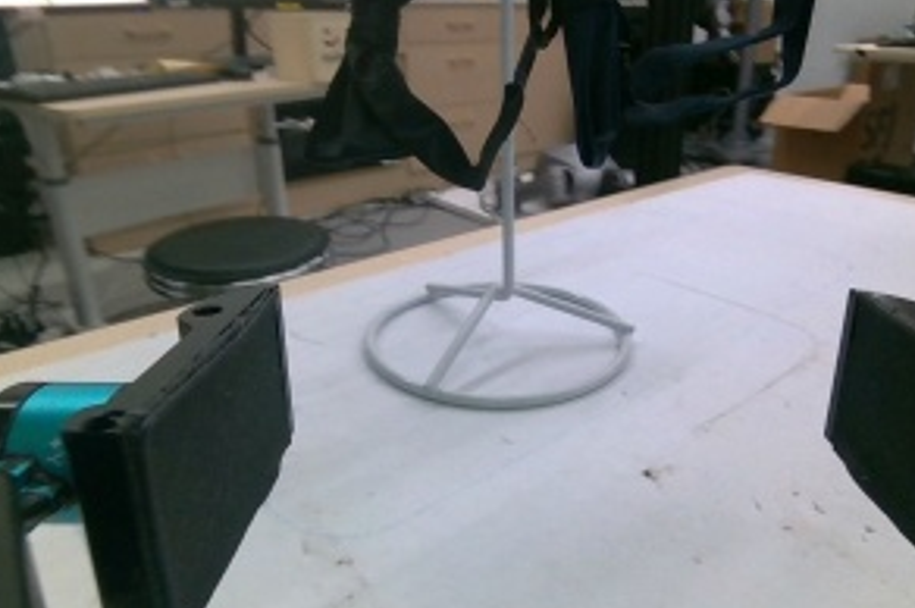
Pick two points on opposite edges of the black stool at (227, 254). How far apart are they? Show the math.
Actual size ≈ 30.0 cm
Edges: (145, 271), (326, 234)
Size in pixels = √((326 - 145)² + (271 - 234)²) = 185 px
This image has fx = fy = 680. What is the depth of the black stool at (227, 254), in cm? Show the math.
Depth = focal length × actual size / size in pixels = 680 × 30.0 / 185 = 110.3 cm
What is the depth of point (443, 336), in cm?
36.1
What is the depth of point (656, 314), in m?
0.385
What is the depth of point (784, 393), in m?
0.308
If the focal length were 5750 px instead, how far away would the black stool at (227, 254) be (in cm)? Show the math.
Depth = focal length × actual size / size in pixels = 5750 × 30.0 / 185 = 932.4 cm
